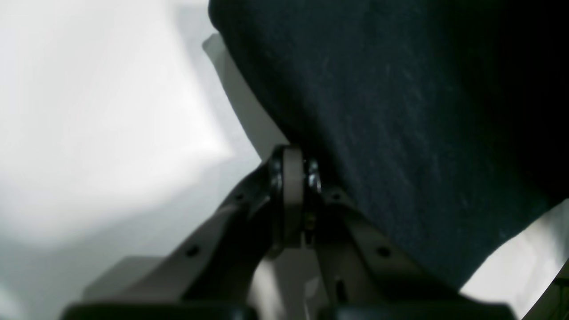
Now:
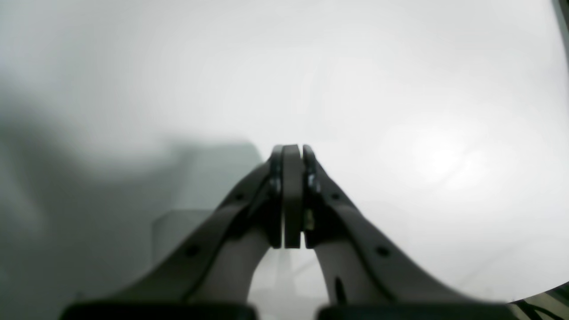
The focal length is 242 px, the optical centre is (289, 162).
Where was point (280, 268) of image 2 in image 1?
out of view
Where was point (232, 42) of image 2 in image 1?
out of view
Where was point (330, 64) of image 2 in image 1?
out of view
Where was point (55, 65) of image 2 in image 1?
out of view
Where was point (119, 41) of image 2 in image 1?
out of view
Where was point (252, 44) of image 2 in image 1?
out of view
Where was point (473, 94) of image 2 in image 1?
hidden
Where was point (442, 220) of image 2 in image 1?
out of view
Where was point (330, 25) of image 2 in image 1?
out of view
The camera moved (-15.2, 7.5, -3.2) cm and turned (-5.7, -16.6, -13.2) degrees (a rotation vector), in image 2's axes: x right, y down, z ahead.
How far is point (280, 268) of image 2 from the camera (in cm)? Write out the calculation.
Match in image 1: out of view, so can't triangulate
Depth ≈ 15.8 cm
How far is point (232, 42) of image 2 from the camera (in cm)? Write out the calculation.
Match in image 1: out of view, so can't triangulate
Depth ≈ 14.7 cm
